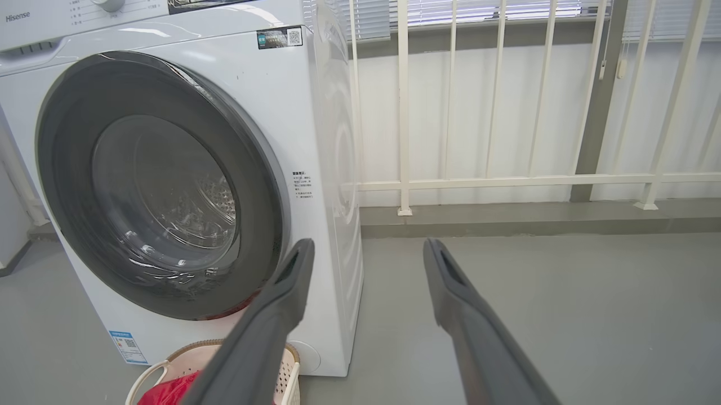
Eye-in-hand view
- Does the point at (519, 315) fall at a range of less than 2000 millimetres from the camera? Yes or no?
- yes
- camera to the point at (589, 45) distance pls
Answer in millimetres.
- 1226 millimetres
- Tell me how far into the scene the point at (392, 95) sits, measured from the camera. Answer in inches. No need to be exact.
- 54 inches
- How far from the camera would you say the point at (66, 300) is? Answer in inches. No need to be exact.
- 43 inches
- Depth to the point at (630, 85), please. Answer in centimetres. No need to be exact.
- 125 centimetres
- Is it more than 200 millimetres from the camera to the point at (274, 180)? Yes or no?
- yes
